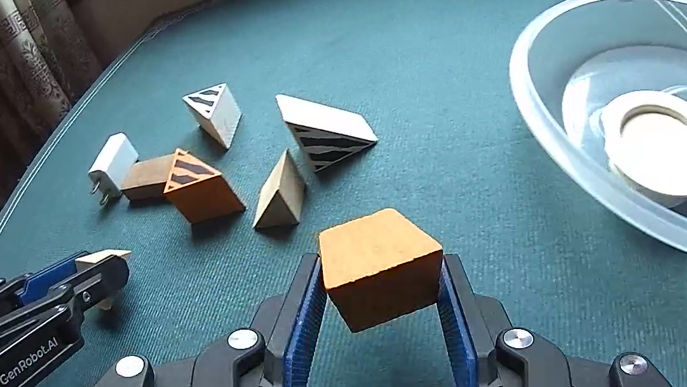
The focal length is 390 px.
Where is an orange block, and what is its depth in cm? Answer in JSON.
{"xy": [378, 267], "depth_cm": 10.1}
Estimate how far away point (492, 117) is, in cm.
22.5
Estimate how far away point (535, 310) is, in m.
0.14
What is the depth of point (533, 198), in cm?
17.9
